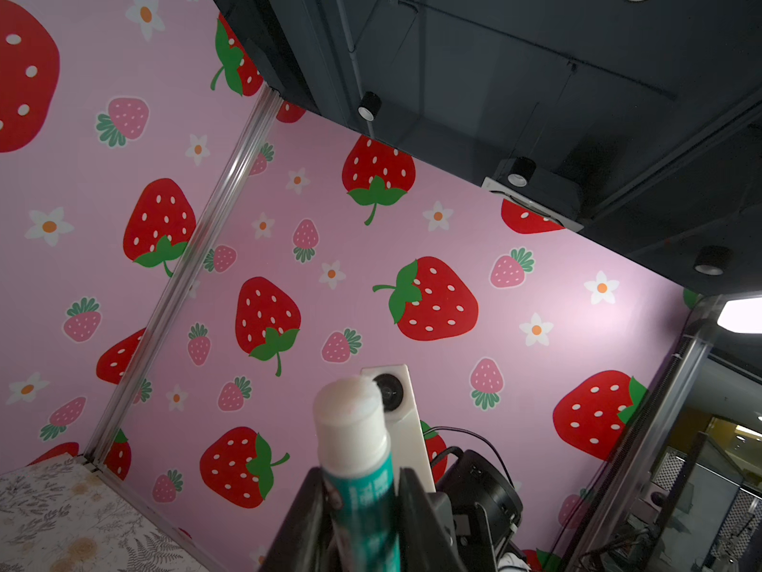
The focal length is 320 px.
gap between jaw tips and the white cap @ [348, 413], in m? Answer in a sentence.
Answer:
The straight-line distance between the gripper tips and the white cap @ [348, 413] is 0.037 m.
